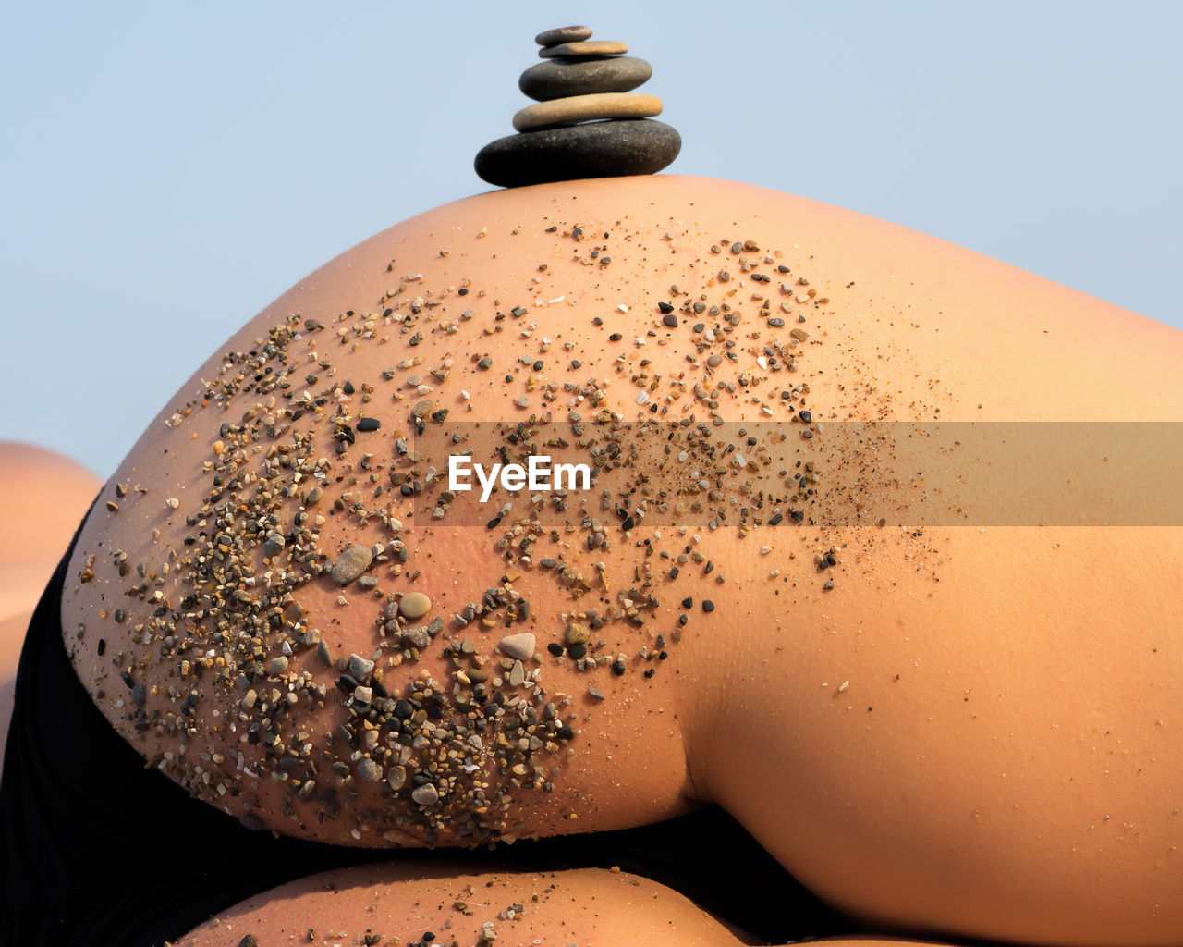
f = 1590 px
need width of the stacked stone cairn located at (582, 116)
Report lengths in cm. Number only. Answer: 5.8
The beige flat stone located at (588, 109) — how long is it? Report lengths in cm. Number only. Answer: 4.3
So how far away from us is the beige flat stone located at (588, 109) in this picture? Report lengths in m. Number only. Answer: 0.462
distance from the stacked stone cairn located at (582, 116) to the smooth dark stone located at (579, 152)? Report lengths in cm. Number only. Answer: 1.3
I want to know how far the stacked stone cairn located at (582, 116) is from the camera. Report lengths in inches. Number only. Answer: 18.2
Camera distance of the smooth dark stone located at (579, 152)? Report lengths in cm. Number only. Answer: 45.7
